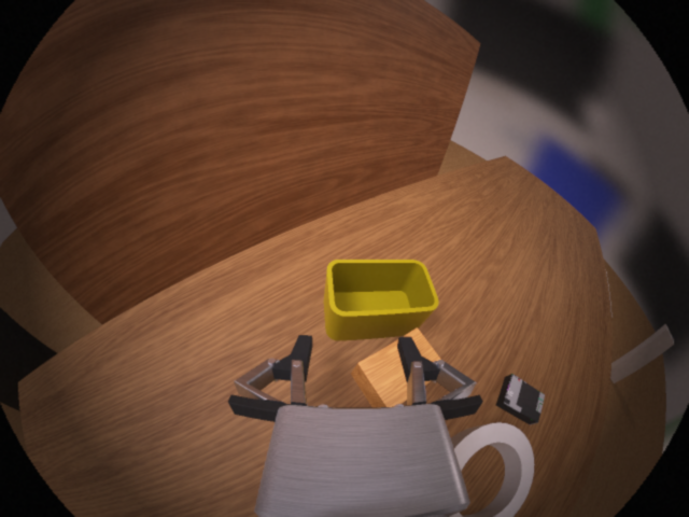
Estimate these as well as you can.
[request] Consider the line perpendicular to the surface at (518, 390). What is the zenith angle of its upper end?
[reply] 0°
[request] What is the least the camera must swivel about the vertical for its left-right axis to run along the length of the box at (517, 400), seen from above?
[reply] 38°
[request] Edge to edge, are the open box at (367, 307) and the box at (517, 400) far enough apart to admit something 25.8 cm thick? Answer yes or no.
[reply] no
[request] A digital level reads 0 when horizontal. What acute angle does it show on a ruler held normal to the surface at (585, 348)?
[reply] 90°
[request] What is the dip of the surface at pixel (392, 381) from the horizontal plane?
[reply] 0°
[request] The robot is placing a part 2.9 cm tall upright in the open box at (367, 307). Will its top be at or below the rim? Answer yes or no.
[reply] yes
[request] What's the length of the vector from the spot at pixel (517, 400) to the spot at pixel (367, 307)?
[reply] 19.0 cm
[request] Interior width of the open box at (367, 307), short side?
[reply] 4.7 cm
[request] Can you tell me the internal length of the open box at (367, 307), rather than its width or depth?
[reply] 8.5 cm
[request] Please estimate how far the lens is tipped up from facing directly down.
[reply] 42°
